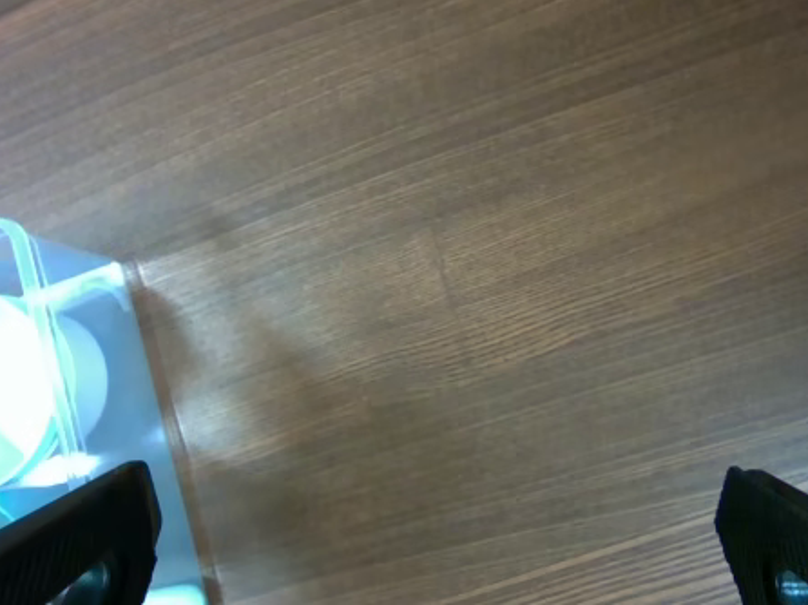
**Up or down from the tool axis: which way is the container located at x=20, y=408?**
down

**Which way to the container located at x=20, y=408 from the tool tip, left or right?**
left

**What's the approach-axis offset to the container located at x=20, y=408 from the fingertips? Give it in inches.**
10

